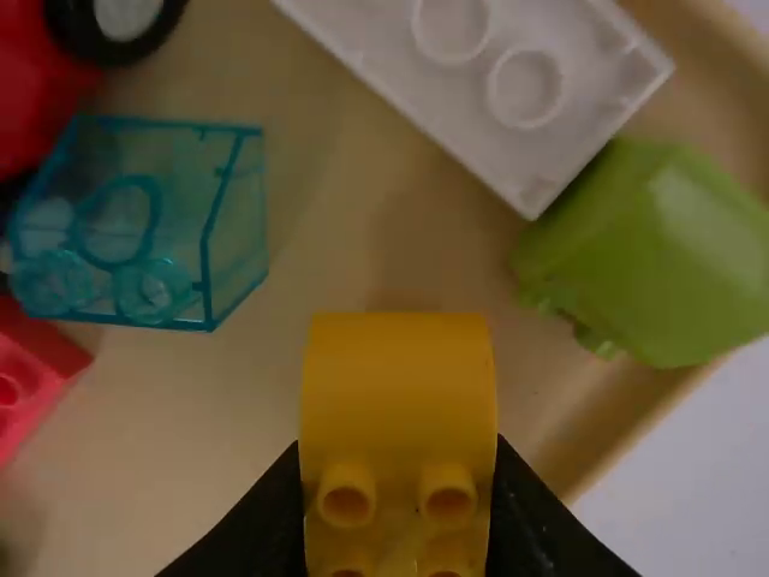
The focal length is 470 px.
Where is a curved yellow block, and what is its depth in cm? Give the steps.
Location: (397, 385)
Edge pixels: (298, 444), (496, 444)
Span in the image = 496 - 298 = 198 px
Real span ≈ 3.2 cm
Depth = focal length × real span / span in the image = 470 × 3.2 / 198 = 7.6 cm
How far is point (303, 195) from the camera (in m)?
0.100
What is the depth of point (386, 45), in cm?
7.6
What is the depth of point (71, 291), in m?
0.077
